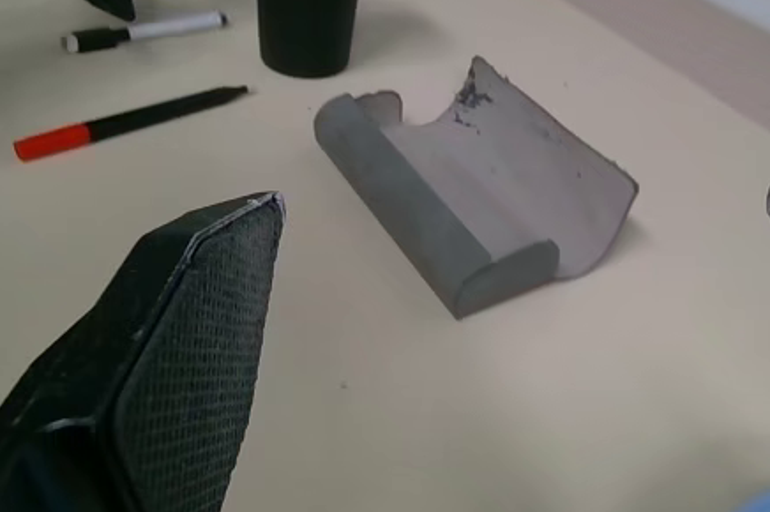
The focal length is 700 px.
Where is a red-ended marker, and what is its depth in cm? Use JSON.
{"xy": [76, 135], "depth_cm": 35.4}
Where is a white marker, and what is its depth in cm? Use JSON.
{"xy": [96, 37], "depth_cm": 44.4}
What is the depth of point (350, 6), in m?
0.45
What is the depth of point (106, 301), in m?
0.07
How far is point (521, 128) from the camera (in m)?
0.39
